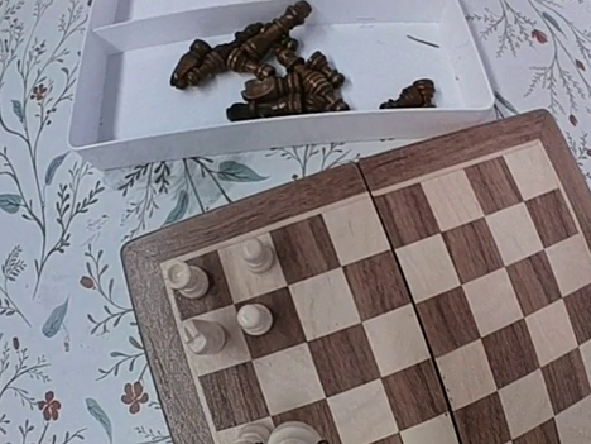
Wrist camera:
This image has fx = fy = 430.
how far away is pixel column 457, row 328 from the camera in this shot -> Maybe 21.2 cm.
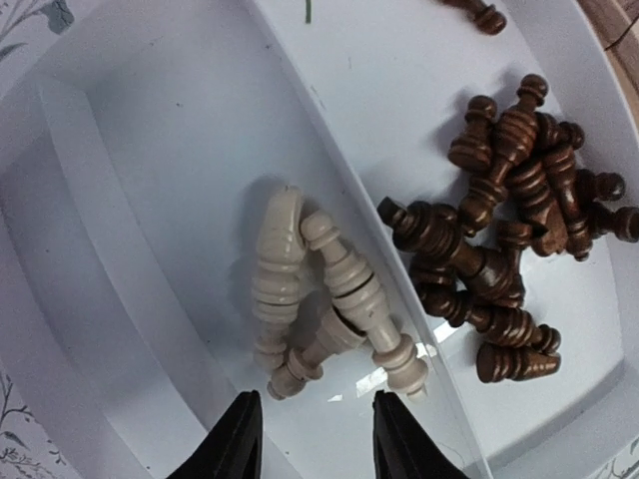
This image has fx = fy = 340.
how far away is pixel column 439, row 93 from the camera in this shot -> Maybe 11.3 cm.
